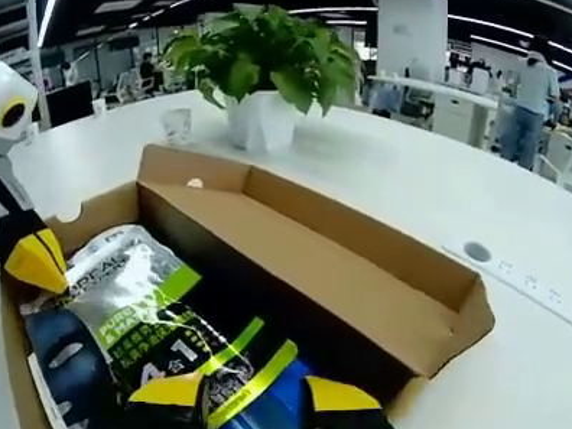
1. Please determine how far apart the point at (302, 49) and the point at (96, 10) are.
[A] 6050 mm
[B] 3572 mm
A
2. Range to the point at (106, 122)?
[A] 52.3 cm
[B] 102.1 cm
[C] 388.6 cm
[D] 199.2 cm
B
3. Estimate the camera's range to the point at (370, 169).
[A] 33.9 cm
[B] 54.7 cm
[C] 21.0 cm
B
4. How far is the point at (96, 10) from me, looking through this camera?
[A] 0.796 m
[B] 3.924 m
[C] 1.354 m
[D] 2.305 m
B
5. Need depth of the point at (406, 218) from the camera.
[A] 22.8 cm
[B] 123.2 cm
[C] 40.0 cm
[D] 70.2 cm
C
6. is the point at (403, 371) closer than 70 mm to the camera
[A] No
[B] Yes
A
